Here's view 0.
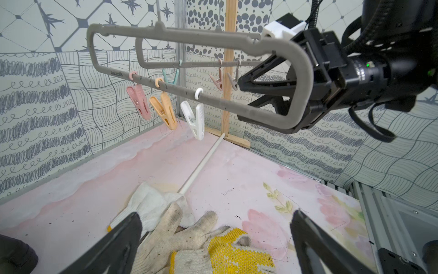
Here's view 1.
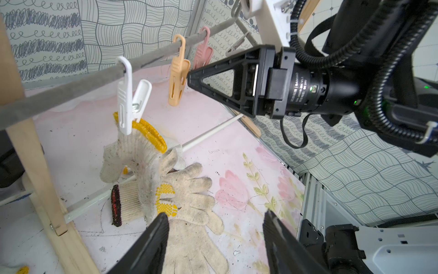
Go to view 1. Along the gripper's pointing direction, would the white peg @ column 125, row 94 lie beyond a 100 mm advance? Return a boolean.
false
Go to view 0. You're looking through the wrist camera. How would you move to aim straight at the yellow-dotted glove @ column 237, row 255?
right: 37 mm / down: 216 mm
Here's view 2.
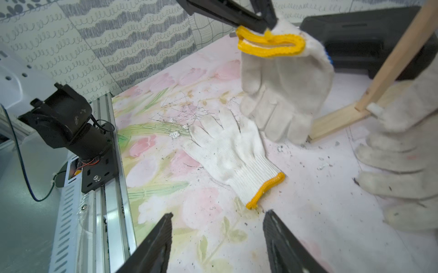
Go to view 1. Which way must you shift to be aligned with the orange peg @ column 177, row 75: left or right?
left
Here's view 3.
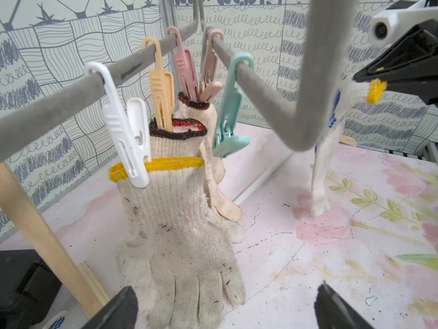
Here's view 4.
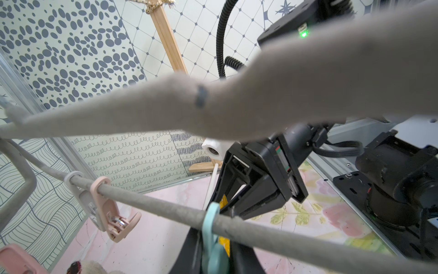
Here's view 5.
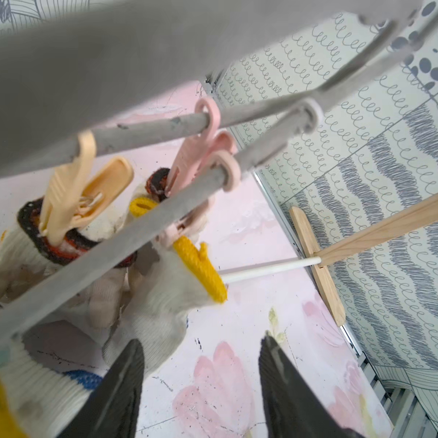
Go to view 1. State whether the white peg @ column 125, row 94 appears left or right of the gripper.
left
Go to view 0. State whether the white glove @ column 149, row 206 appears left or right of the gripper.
left
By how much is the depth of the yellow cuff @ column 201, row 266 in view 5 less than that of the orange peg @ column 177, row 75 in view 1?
39 mm
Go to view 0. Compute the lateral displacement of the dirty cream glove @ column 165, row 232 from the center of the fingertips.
left: 92 mm
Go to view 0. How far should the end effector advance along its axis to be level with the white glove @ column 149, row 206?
158 mm
